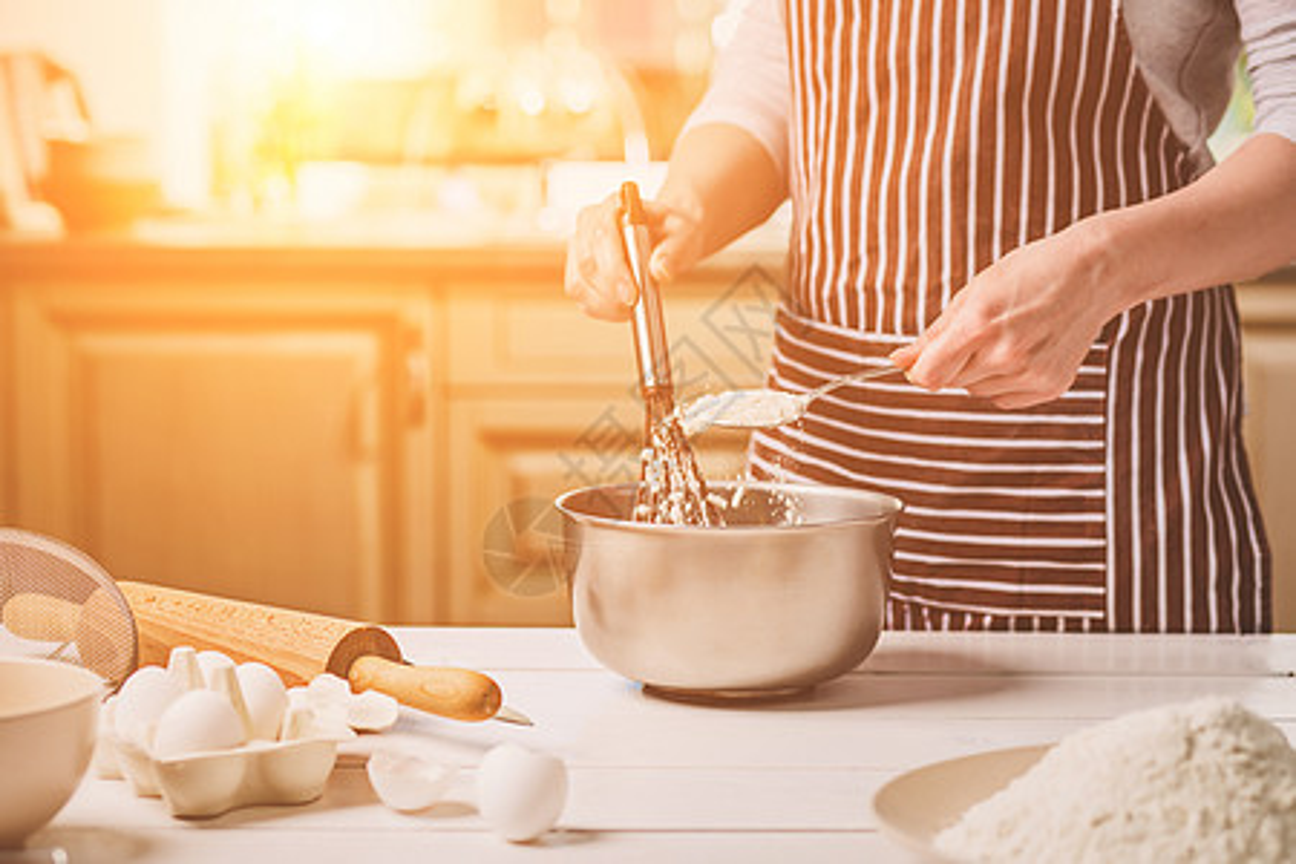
longest extent of the small bowl seen at column 732, row 588: 0.18 metres
longest extent of the egg carton: 0.15 metres
longest extent of the bowl rim seen at column 735, row 528: 0.20 metres
breadth of the white egg seen at column 519, row 793: 0.04 metres
the small bowl seen at column 732, row 588 depth: 1.48 metres
